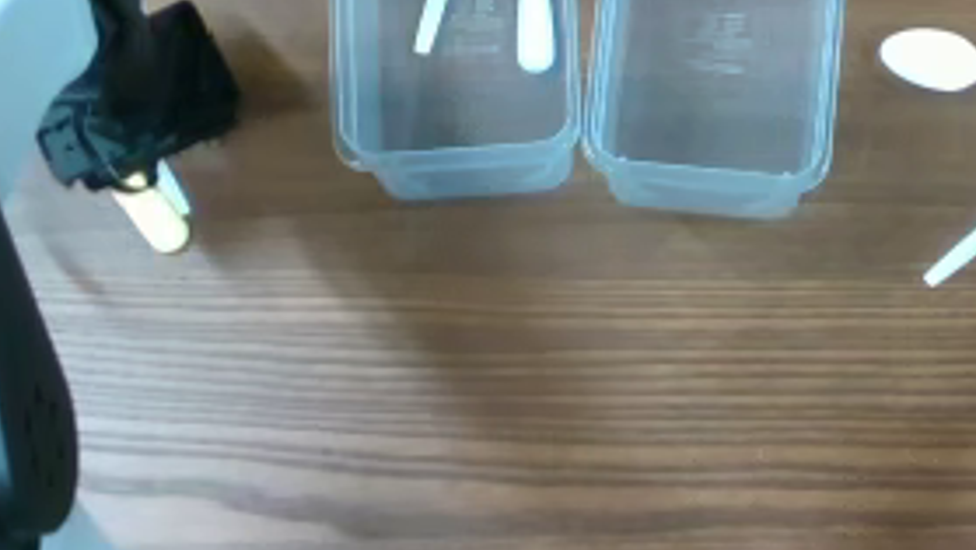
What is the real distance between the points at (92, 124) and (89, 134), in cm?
3.0
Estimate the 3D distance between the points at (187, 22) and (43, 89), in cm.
23.8
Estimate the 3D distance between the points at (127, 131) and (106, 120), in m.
0.020
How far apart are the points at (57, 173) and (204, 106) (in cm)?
8.0
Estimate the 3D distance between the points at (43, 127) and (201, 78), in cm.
8.3
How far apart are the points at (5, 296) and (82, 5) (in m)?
0.193
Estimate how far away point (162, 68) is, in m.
0.792
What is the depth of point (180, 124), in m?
0.828
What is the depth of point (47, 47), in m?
0.616
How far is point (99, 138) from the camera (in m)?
0.823
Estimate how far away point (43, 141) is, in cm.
82.1
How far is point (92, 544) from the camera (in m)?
0.598
